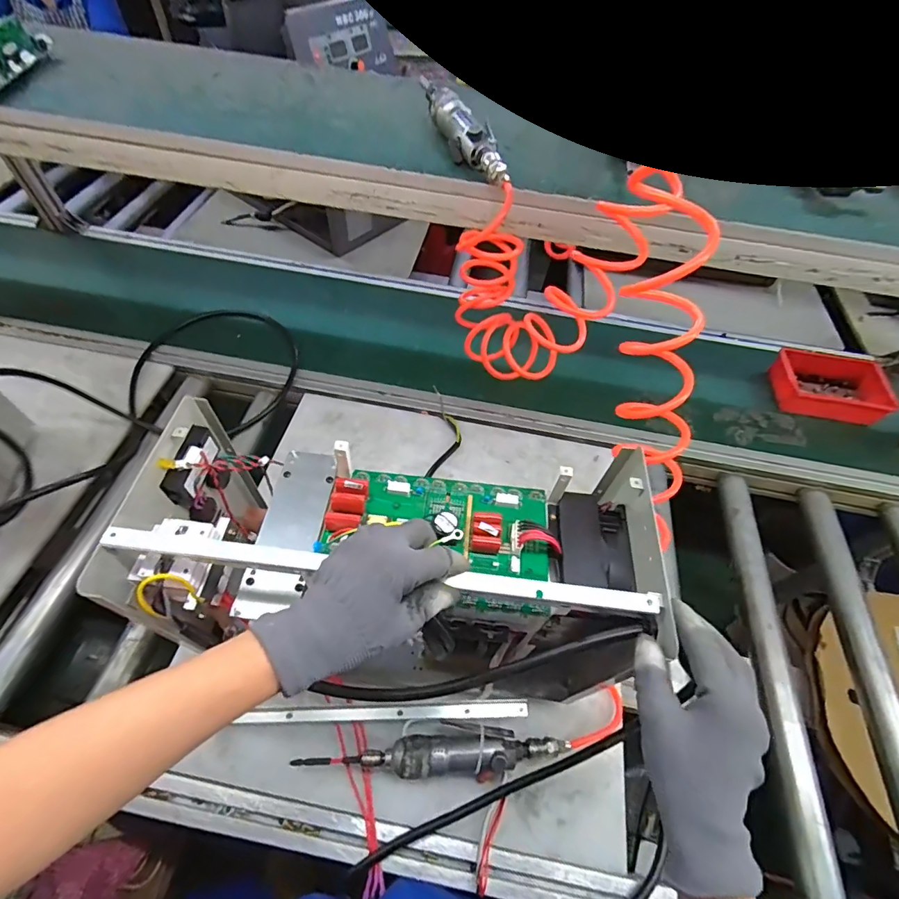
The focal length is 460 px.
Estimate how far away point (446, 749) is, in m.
0.52
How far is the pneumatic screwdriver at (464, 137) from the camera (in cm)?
59.0
